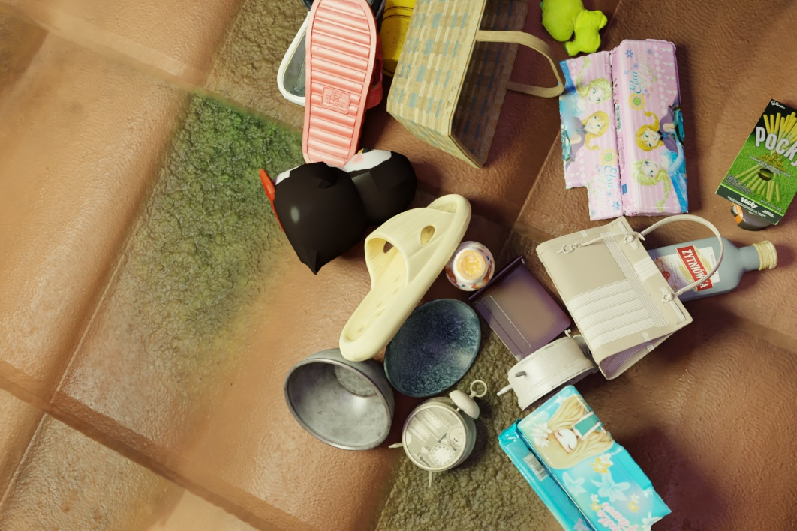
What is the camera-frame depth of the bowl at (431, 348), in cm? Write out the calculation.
Edge pixels: (433, 300), (433, 396)
Real span across the line of sight ~ 12.2 cm
Apparent span = 396 - 300 = 96 px
Focal length ~ 690 px
Distance from the camera = focal length * real span / apparent span = 690 * 12.2 / 96 = 87.7 cm
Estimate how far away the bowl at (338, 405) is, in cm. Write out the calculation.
Edge pixels: (284, 399), (394, 399)
Real span across the line of sight ~ 13.8 cm
Apparent span = 394 - 284 = 110 px
Distance from the camera = focal length * real span / apparent span = 690 * 13.8 / 110 = 86.6 cm
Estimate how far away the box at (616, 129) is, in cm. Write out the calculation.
Edge pixels: (625, 39), (626, 216)
Real span across the line of sight ~ 22.7 cm
Apparent span = sqrt((626 - 625)**2 + (216 - 39)**2) = 177 px
Distance from the camera = focal length * real span / apparent span = 690 * 22.7 / 177 = 88.5 cm
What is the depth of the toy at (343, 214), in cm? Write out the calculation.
Edge pixels: (280, 228), (402, 154)
Real span across the line of sight ~ 18.3 cm
Apparent span = sqrt((402 - 280)**2 + (228 - 154)**2) = 143 px
Distance from the camera = focal length * real span / apparent span = 690 * 18.3 / 143 = 88.3 cm
